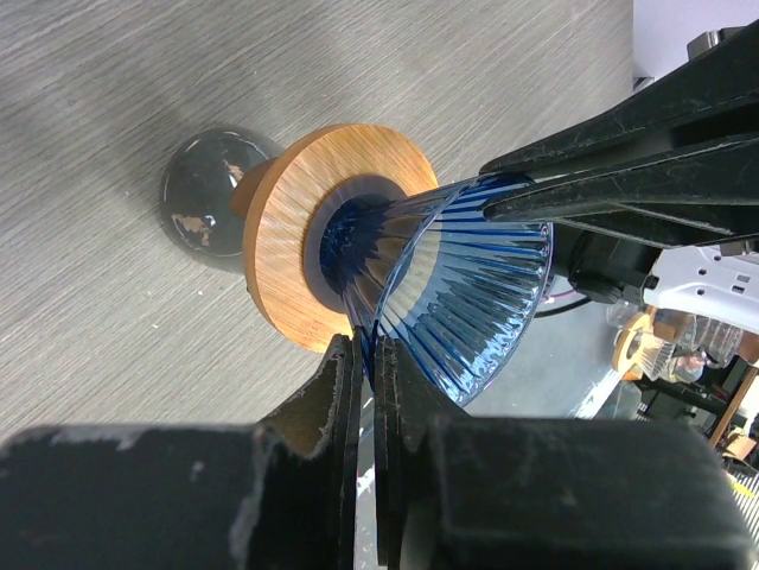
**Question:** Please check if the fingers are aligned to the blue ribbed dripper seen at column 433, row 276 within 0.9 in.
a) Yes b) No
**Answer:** b) No

